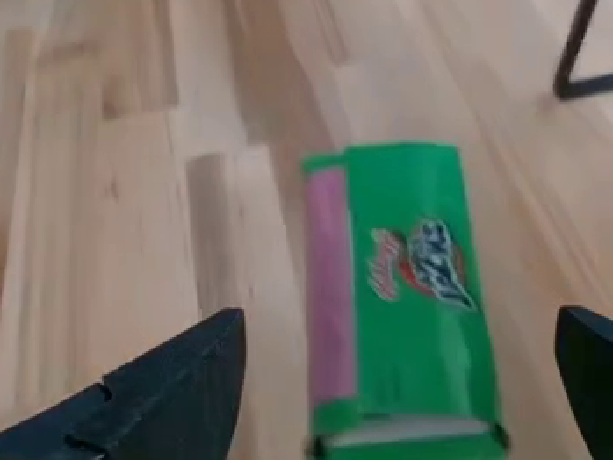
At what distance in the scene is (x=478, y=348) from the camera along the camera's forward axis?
107 millimetres

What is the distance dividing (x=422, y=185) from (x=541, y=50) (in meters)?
0.249

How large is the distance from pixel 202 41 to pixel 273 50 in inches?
1.81

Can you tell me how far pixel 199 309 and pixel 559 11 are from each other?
280 mm

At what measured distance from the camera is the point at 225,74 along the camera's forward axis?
33.8 centimetres

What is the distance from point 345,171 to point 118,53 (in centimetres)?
27.6

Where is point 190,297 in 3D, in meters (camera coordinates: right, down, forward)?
(-0.051, 0.030, 0.260)

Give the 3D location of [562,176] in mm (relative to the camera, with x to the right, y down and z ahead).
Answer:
(128, -27, 274)

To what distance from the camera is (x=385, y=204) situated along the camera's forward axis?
122mm

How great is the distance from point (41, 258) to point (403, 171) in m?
0.215

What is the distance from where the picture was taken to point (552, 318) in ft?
0.770

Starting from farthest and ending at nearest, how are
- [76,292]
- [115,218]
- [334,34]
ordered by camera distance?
1. [334,34]
2. [115,218]
3. [76,292]

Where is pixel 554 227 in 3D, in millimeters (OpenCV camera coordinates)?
(117, -1, 259)

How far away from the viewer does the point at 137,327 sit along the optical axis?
255mm

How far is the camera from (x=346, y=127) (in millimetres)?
306

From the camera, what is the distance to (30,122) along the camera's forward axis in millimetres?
333

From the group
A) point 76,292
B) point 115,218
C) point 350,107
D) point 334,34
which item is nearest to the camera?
point 76,292

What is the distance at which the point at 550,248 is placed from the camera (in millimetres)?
253

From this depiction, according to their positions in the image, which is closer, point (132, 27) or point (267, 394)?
point (267, 394)

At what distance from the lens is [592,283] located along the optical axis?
241mm

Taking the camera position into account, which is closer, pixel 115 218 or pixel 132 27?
pixel 115 218

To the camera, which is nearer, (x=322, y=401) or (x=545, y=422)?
(x=322, y=401)

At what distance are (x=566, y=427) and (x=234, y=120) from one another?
0.730ft
